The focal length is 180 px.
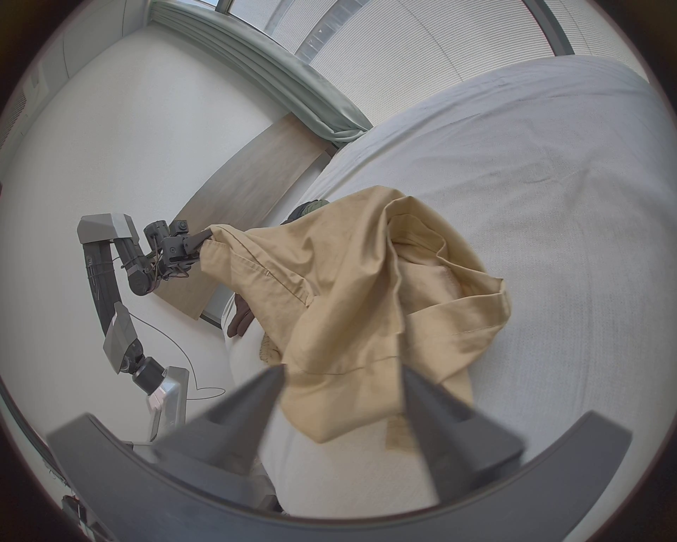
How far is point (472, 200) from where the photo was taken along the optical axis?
18.7cm

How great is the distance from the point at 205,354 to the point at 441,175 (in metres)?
1.30

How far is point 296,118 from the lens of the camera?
42.18 inches

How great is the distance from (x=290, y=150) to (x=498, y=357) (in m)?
1.38

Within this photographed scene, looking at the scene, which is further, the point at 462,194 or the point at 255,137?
the point at 255,137

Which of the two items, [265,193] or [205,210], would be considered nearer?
[205,210]

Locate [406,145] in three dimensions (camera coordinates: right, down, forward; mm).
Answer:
(186, -347, 425)

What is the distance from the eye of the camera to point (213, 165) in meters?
0.85

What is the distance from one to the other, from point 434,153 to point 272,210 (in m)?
0.97

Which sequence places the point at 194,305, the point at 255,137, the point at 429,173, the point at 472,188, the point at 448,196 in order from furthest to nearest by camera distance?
1. the point at 255,137
2. the point at 194,305
3. the point at 429,173
4. the point at 448,196
5. the point at 472,188

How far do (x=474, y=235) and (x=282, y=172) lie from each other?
1173 millimetres

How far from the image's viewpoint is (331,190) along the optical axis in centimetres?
63.5

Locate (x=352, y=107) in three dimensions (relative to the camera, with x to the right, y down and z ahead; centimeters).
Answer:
(8.8, -108.7, 96.3)

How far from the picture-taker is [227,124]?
0.87m

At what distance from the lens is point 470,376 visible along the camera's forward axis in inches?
4.12

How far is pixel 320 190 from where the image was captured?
800mm

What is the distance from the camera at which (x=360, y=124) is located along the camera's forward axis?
1.04 m

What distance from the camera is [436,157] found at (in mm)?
294

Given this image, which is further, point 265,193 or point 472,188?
point 265,193

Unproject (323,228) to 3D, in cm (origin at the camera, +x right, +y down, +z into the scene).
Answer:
(-2.1, -5.6, 23.7)

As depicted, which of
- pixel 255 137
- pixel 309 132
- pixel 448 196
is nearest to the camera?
pixel 448 196

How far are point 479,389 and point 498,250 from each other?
0.404 ft

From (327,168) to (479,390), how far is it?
4.006ft
